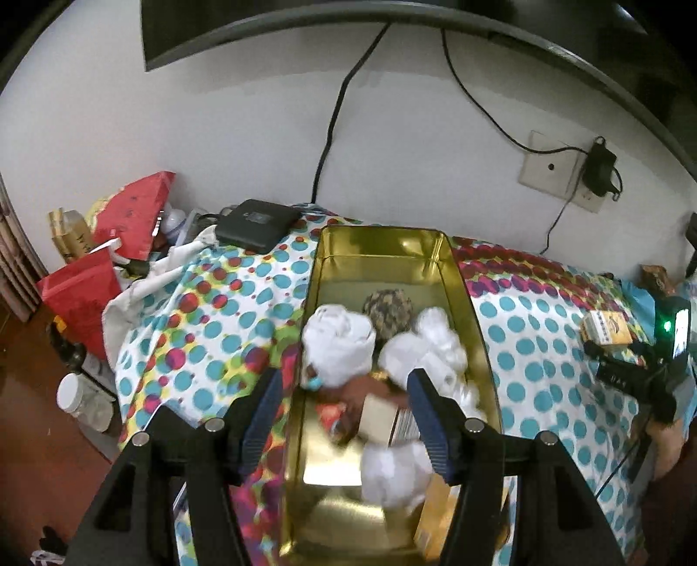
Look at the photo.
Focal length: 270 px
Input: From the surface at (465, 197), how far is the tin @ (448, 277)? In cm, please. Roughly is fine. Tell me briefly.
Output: Just about 14 centimeters.
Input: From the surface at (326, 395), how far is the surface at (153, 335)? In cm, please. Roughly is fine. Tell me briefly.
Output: Just about 24 centimeters.
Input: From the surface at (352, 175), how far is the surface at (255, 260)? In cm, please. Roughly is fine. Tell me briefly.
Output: Just about 19 centimeters.
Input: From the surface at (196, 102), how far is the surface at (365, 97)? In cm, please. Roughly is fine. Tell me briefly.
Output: Just about 27 centimeters.
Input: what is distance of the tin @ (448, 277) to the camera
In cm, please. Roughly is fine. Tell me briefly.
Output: Estimated at 30 centimeters.
